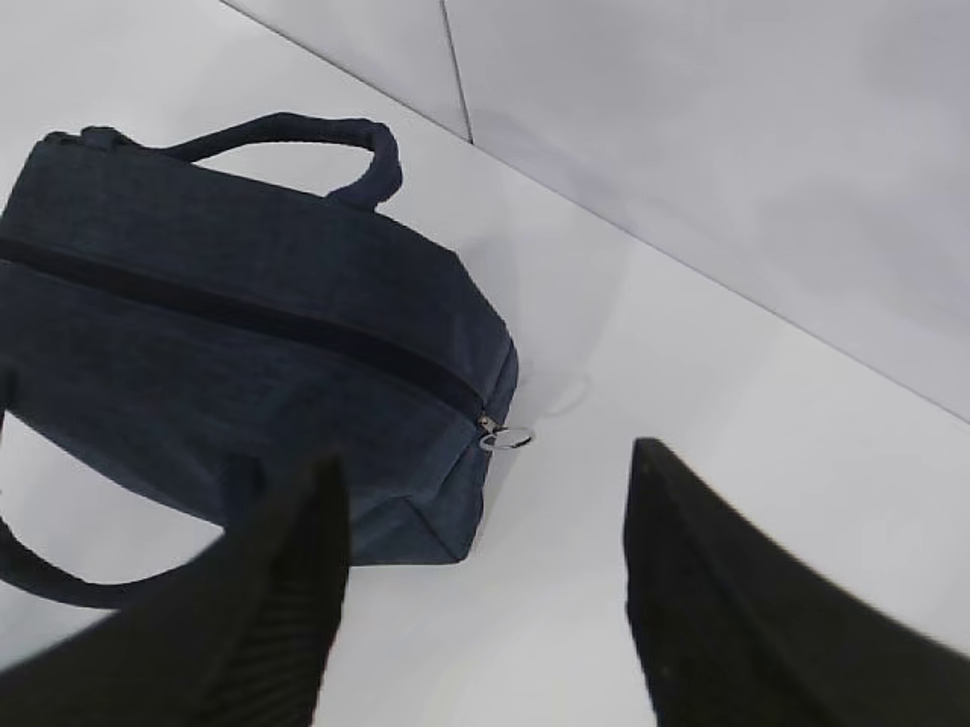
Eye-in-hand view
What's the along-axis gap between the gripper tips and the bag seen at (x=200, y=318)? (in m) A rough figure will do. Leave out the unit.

0.17

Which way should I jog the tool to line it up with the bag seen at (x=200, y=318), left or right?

left

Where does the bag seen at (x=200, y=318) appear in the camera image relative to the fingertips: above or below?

above

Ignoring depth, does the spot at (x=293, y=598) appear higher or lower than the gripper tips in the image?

lower

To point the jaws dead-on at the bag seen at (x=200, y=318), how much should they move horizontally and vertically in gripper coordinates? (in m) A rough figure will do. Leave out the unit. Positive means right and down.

(-0.11, 0.04)

